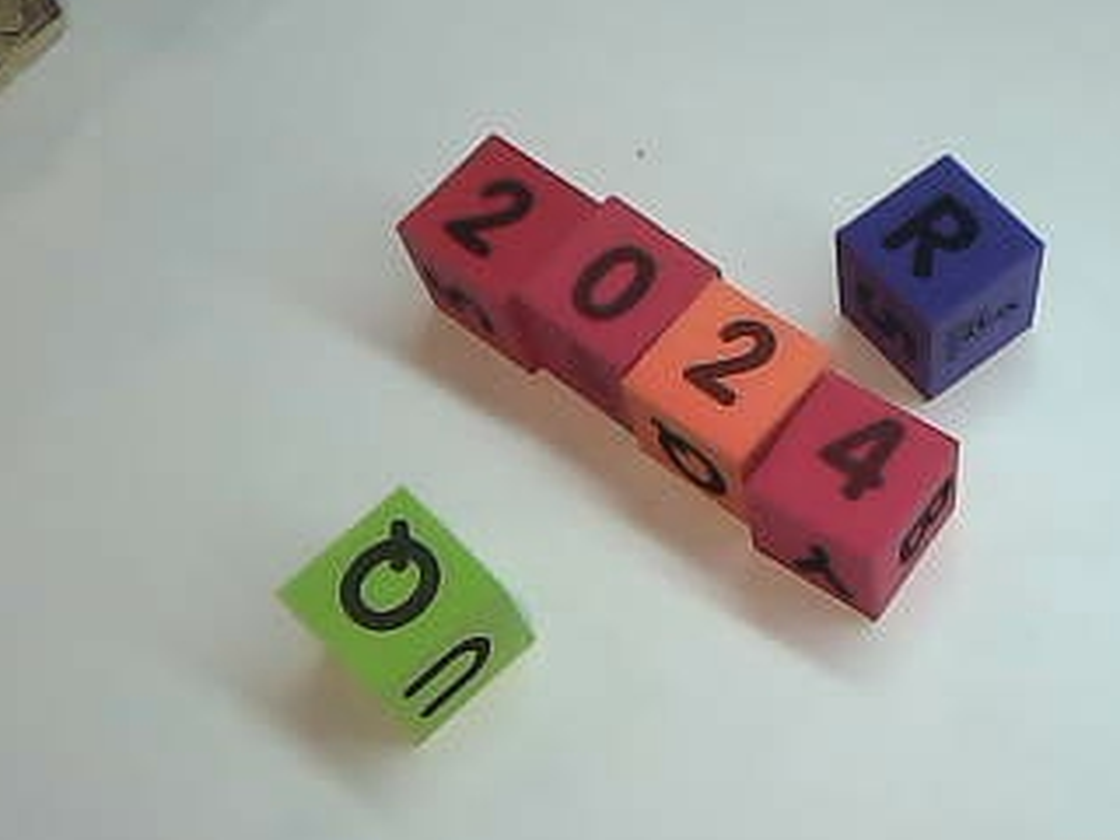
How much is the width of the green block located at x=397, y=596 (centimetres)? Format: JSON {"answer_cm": 6.5}
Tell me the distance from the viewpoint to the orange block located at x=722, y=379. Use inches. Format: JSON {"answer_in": 20.3}
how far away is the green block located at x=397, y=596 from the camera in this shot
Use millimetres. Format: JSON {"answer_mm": 491}
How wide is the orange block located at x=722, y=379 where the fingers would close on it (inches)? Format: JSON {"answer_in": 2.0}
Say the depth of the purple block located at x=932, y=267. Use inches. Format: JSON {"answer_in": 20.9}
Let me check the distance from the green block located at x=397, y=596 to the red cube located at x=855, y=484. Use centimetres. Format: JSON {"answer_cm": 14.6}
